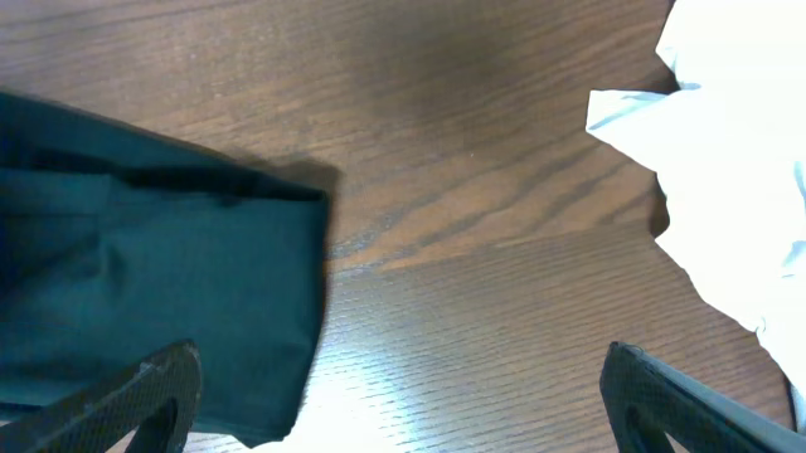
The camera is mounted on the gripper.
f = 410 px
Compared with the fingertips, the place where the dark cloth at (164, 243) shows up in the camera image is higher.
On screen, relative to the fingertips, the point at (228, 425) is lower.
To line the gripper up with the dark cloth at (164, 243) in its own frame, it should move 141 mm to the left and 40 mm down.
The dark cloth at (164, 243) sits 205 mm from the gripper's fingertips.
